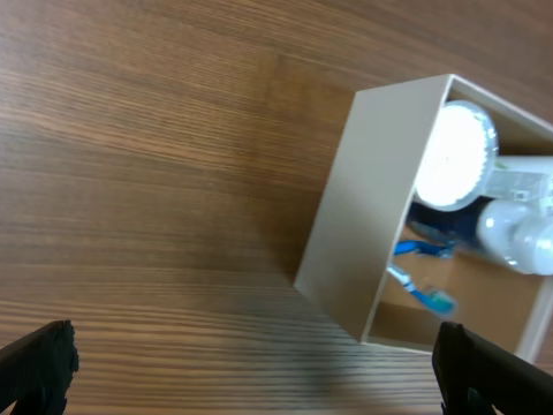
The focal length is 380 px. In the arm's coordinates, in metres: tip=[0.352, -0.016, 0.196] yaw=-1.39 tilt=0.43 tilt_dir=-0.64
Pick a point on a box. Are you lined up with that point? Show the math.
Box: at (507, 300)
Where the gripper would land: (169, 207)
Gap right in the image ≈ 0.299 m
Gap up in the image ≈ -0.089 m
Image right, in the arm's axes = (cos(yaw), sin(yaw)) = (cos(-1.39), sin(-1.39)) = (0.180, -0.984)
Image up, in the arm's axes = (-sin(yaw), cos(yaw)) = (0.984, 0.180)
Move = gap right · image right + gap up · image up = 0.299 · (0.180, -0.984) + (-0.089) · (0.984, 0.180) = (-0.034, -0.310) m
Goal = tip + move = (0.352, -0.016) + (-0.034, -0.310) = (0.318, -0.326) m
Distance to move = √((-0.034)² + (-0.310)²) = 0.312 m
Lined up (within 0.02 m)? 0.312 ≥ 0.02, so no
